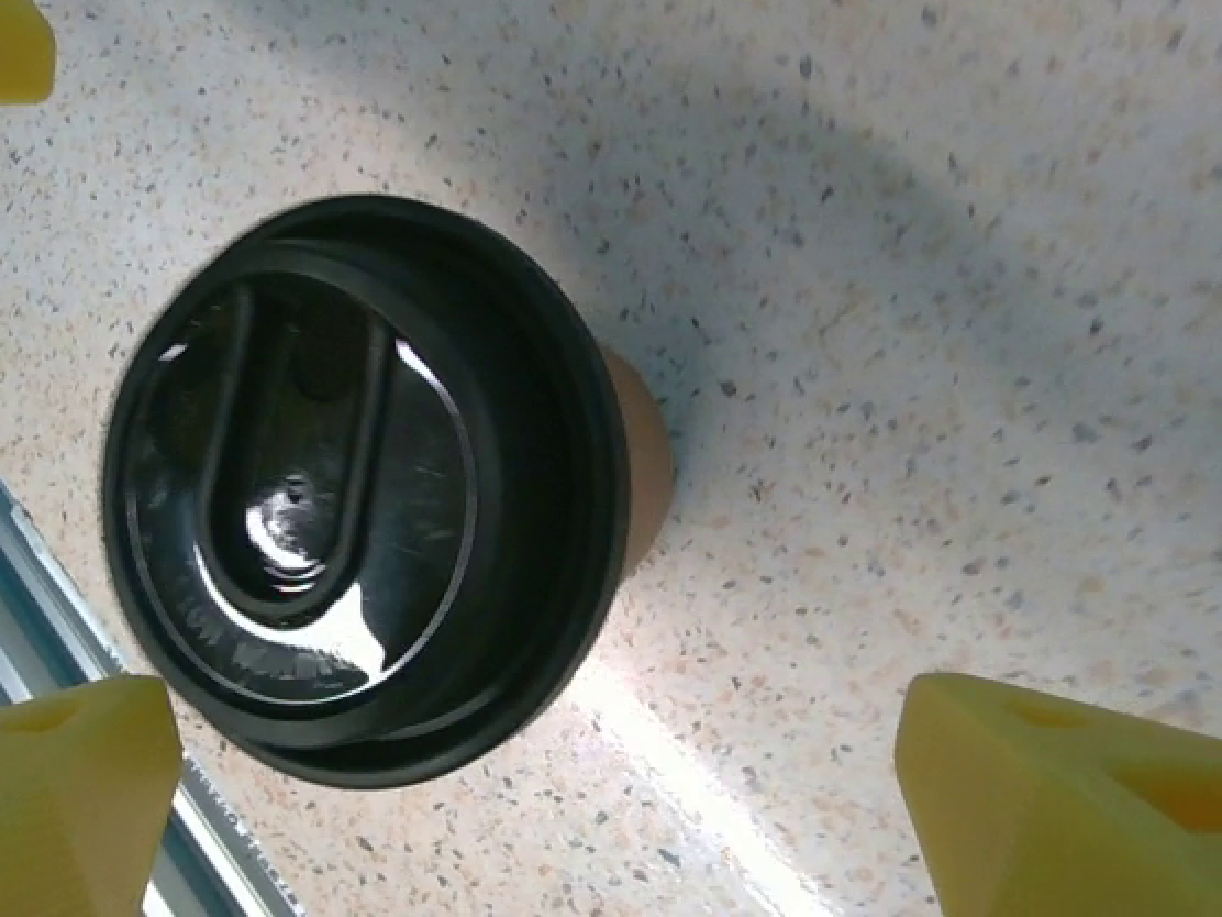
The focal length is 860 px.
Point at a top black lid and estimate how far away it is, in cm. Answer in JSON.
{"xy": [365, 465], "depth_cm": 11.5}
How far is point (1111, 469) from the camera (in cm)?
16.8
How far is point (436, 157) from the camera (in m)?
0.23
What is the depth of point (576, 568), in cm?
12.1
